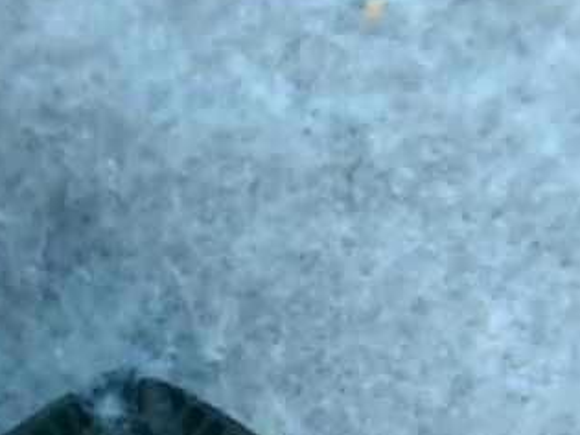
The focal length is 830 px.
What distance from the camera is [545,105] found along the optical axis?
4.66 inches

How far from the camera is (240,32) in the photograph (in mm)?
114

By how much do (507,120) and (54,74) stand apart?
2.45 inches

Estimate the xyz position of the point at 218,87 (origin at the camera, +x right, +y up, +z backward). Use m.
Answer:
(-0.010, 0.018, -0.114)

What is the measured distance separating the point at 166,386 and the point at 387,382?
0.103 feet

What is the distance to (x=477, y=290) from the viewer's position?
0.119 m

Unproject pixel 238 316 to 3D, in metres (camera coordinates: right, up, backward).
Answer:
(-0.007, -0.014, -0.117)

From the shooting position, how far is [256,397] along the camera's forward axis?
0.118 metres

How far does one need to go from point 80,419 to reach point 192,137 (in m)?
0.041

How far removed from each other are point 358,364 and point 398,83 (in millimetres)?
39

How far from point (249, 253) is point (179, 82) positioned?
0.084 ft

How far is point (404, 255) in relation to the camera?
0.386 feet

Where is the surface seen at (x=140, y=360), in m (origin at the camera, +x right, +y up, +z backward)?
(-0.021, -0.020, -0.116)

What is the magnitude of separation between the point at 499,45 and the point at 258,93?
3.3 cm

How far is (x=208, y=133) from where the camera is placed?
11.4 cm

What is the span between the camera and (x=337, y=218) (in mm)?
116

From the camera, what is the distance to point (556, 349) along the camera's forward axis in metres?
0.120

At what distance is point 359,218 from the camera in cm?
11.7
